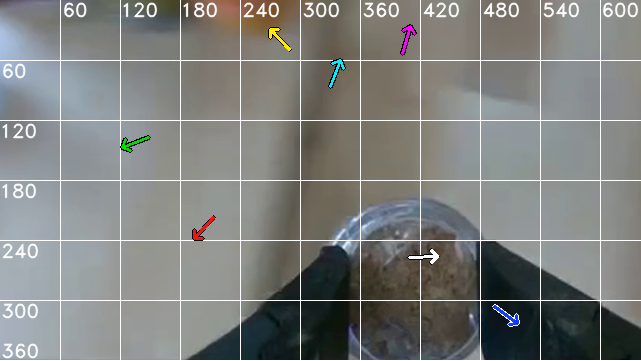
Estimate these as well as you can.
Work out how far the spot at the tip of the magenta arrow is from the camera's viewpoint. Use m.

0.277 meters

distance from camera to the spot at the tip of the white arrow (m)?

0.102 meters

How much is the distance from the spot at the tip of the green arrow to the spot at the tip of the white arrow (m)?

0.185 meters

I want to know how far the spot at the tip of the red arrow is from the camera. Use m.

0.229 meters

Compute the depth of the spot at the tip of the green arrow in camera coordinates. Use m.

0.243 meters

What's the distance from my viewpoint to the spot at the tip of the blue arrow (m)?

0.077 meters

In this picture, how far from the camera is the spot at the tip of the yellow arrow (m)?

0.240 meters

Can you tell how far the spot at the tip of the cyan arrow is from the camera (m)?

0.280 meters

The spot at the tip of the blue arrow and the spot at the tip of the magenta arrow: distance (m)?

0.228 meters

